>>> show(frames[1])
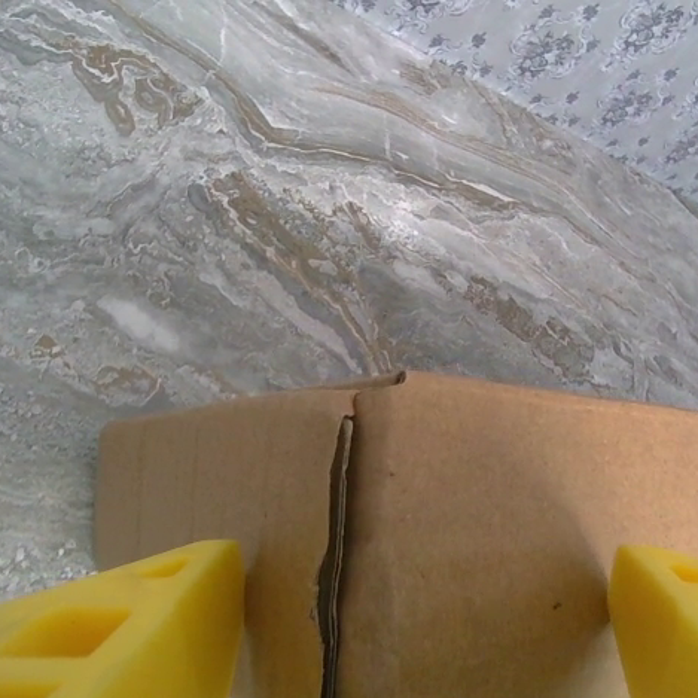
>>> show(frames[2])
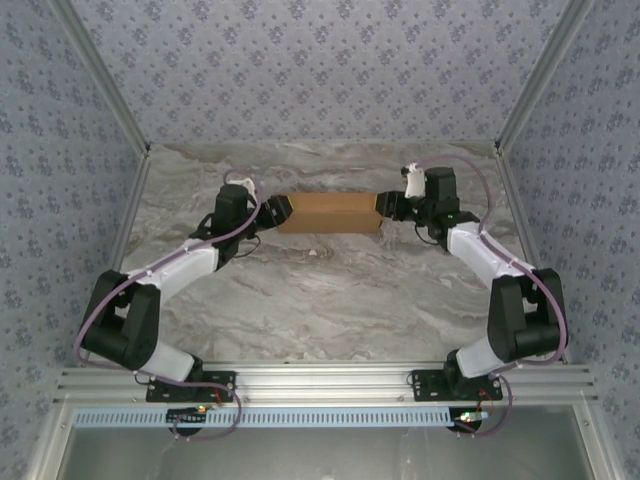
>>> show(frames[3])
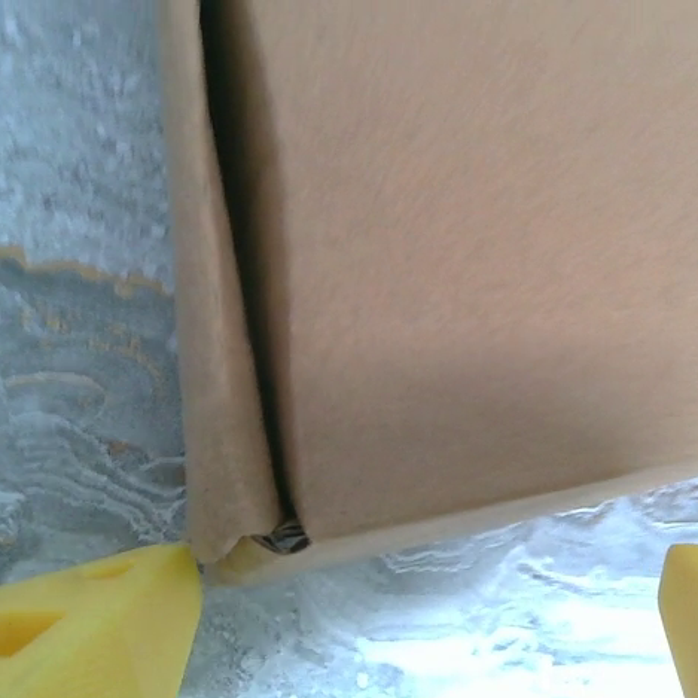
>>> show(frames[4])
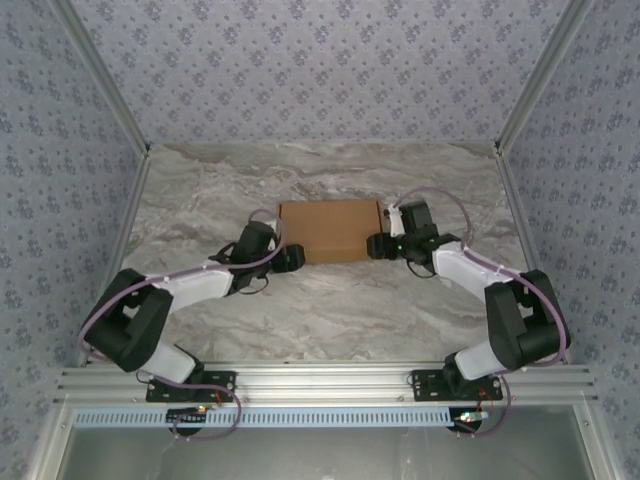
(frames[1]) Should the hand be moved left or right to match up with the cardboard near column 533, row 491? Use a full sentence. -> In the photo, the cardboard near column 533, row 491 is found to the right of the gripper.
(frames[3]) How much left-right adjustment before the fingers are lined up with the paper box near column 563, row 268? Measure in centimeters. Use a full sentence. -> The left/right displacement of the paper box near column 563, row 268 relative to the tool tip is 2.2 cm to the right.
